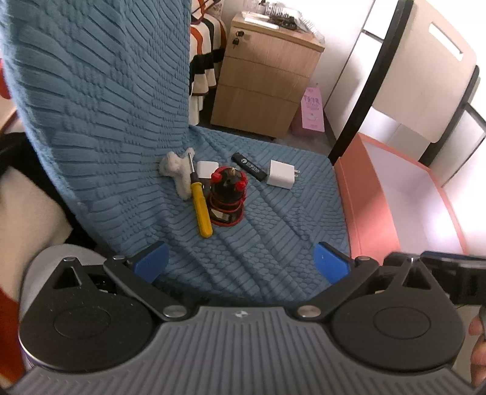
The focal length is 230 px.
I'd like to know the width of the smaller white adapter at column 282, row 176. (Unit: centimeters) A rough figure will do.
approx. 6 centimeters

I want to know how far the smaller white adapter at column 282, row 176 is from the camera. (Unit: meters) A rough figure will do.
approx. 0.44 meters

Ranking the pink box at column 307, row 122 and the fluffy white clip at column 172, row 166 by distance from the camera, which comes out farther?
the pink box

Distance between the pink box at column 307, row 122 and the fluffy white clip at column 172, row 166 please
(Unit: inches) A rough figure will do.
approx. 42 inches

